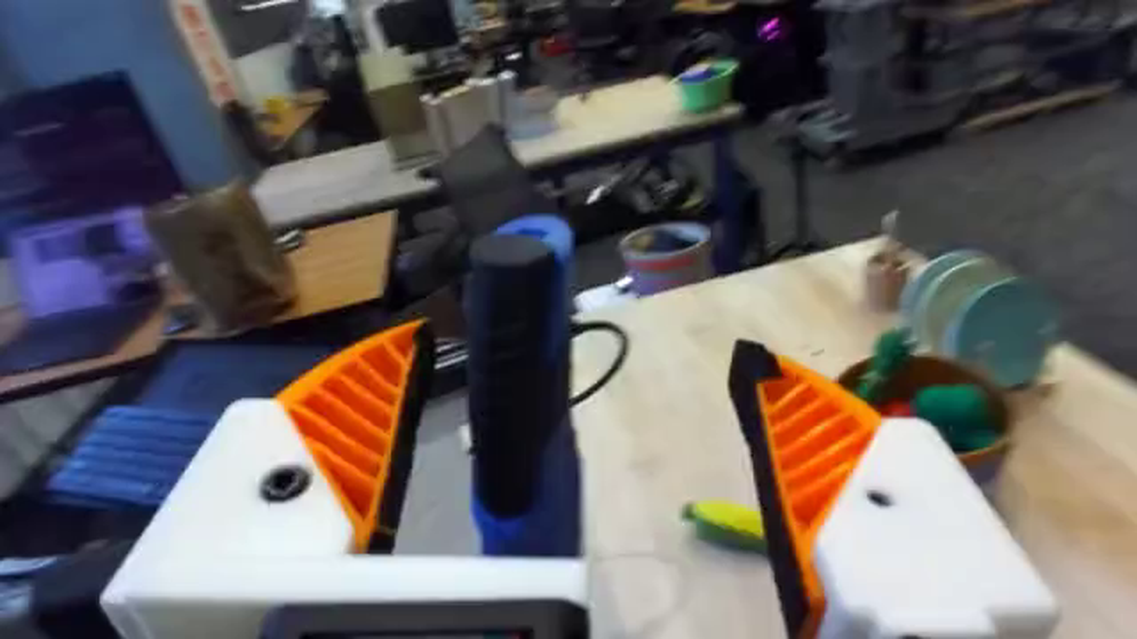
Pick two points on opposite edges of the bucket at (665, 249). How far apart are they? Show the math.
Physical size ~ 15.0 cm
Edges: (626, 266), (710, 243)
Size in the image = sqrt((710 - 626)**2 + (266 - 243)**2) = 87 px
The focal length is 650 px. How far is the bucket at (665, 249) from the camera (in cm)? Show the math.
Distance = focal length * physical size / size in the image = 650 * 15.0 / 87 = 112.1 cm
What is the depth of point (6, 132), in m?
1.597
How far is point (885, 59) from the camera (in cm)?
360.1
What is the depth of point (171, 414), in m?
0.893
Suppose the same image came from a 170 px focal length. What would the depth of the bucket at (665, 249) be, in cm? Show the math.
Distance = focal length * physical size / size in the image = 170 * 15.0 / 87 = 29.3 cm
